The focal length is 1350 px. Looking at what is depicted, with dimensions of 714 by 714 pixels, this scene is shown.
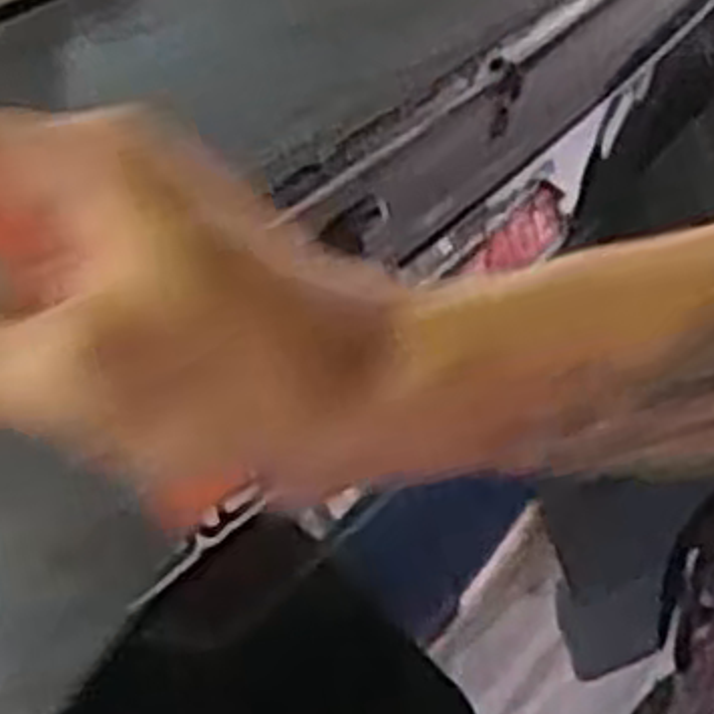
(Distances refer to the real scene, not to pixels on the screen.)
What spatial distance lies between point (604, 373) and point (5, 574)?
13.5 centimetres

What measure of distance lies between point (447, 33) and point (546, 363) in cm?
25.4

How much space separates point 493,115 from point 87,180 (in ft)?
0.865

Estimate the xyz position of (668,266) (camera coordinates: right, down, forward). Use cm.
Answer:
(6.6, -1.9, 29.6)

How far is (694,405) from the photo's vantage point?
290mm

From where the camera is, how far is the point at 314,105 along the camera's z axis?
0.451 m

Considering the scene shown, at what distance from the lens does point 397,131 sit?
460 mm

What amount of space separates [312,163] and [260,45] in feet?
0.212

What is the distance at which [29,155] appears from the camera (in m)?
0.284

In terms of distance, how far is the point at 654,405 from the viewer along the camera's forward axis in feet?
0.947

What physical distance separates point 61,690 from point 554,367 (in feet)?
0.411

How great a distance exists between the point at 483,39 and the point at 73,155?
258 mm

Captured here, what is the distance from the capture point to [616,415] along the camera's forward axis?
0.946 feet

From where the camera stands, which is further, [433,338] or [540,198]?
[540,198]

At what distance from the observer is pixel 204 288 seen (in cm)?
26.5

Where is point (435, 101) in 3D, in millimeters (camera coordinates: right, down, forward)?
(27, -90, 477)

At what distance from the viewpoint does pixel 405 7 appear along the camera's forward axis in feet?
1.687

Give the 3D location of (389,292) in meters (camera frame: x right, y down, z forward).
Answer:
(0.007, -0.014, 0.287)

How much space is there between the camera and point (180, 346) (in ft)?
0.865
